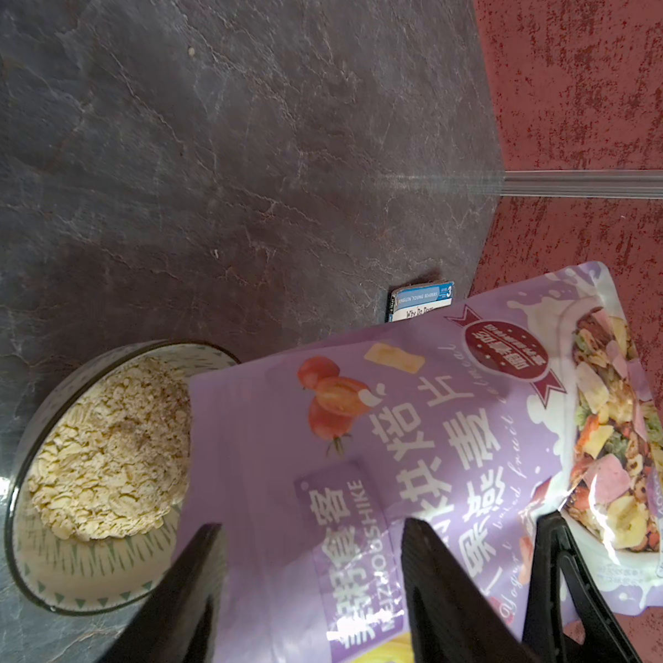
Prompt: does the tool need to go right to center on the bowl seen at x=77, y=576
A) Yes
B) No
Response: B

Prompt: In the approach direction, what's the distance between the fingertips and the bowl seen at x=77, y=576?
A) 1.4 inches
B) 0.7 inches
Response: A

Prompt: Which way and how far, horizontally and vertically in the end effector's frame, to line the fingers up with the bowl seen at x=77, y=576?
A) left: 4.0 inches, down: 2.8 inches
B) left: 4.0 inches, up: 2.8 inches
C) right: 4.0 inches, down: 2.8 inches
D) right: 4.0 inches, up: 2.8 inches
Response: A

